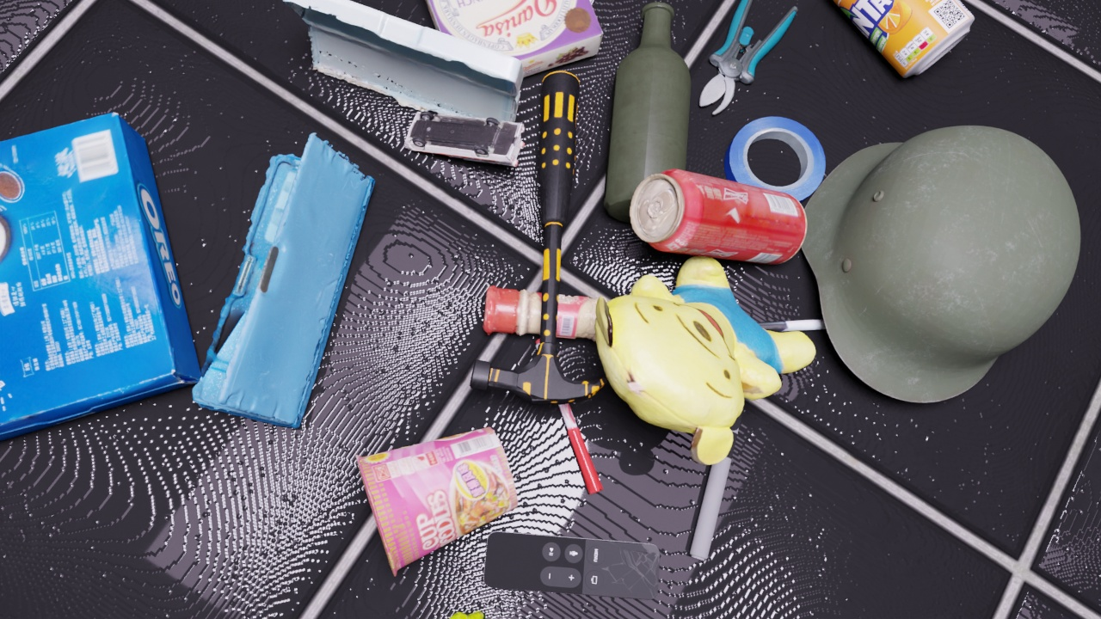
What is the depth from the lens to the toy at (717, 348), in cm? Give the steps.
Opposite edges: (598, 299), (736, 421)
True span across the view ≈ 14.8 cm
Apparent span = √((736 - 598)² + (421 - 299)²) = 184 px
Focal length ≈ 790 px
Distance from the camera = focal length · true span / apparent span = 790 · 14.8 / 184 = 63.5 cm
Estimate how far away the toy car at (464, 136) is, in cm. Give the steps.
Opposite edges: (408, 128), (521, 146)
True span across the view ≈ 10.4 cm
Apparent span = √((521 - 408)² + (146 - 128)²) = 114 px
Distance from the camera = focal length · true span / apparent span = 790 · 10.4 / 114 = 72.1 cm
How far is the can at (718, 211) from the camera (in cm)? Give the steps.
Opposite edges: (629, 205), (806, 226)
True span across the view ≈ 15.2 cm
Apparent span = √((806 - 629)² + (226 - 205)²) = 178 px
Distance from the camera = focal length · true span / apparent span = 790 · 15.2 / 178 = 67.5 cm
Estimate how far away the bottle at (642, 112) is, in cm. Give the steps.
Opposite edges: (649, 4), (628, 221)
True span across the view ≈ 20.2 cm
Apparent span = √((649 - 628)² + (221 - 4)²) = 218 px
Distance from the camera = focal length · true span / apparent span = 790 · 20.2 / 218 = 73.2 cm
